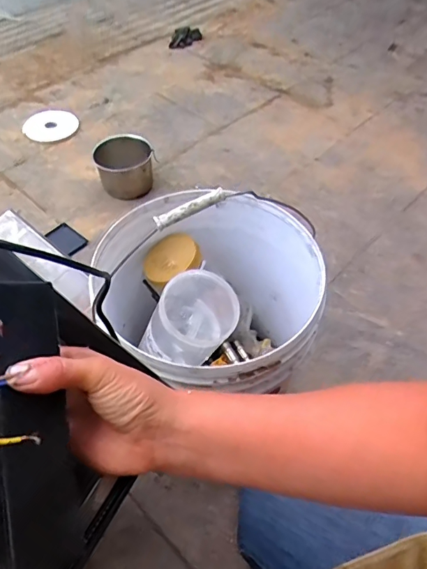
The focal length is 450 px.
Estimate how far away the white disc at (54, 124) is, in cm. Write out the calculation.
Opposite edges: (22, 125), (79, 125)
Physical size: about 19.7 cm
Apparent size = 79 - 22 = 57 px
Distance = focal length * physical size / apparent size = 450 * 19.7 / 57 = 155.5 cm
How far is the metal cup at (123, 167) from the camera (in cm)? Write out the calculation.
Opposite edges: (123, 134), (123, 200)
Physical size: about 19.0 cm
Apparent size = 200 - 134 = 66 px
Distance = focal length * physical size / apparent size = 450 * 19.0 / 66 = 129.5 cm
